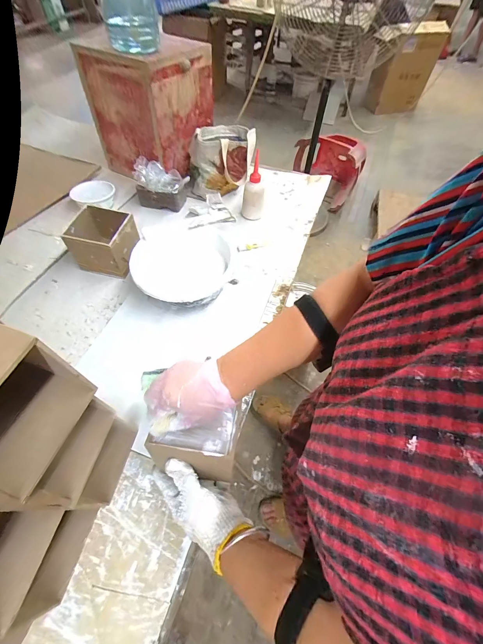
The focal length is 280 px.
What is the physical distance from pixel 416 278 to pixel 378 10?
1.447 m

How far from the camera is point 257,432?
1.140 meters

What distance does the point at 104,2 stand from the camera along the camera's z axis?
2.028 feet

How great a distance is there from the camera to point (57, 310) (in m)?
0.624

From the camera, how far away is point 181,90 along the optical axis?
0.733 meters

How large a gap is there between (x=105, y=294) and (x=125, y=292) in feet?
0.151

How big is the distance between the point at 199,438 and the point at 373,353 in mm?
260

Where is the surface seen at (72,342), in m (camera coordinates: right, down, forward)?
(-0.350, 0.042, 0.586)

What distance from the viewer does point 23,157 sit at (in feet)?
3.428

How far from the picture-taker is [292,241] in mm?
763

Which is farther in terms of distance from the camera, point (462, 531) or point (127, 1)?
point (127, 1)

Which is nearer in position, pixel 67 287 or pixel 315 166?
pixel 67 287

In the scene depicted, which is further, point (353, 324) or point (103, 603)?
point (103, 603)

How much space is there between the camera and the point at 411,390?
0.159 meters

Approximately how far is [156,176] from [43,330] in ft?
1.591

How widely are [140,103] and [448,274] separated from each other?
2.729ft

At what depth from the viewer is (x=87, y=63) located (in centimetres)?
70.1

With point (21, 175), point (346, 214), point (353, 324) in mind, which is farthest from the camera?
point (346, 214)

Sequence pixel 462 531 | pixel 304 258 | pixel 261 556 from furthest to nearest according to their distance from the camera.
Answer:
pixel 304 258 → pixel 261 556 → pixel 462 531

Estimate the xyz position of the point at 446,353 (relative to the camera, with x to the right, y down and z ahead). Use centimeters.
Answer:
(10.8, 1.7, 15.0)

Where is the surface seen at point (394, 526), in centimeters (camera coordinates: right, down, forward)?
(7.8, 10.5, 14.5)

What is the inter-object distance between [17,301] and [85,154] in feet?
1.997

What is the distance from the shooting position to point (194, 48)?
2.483 feet
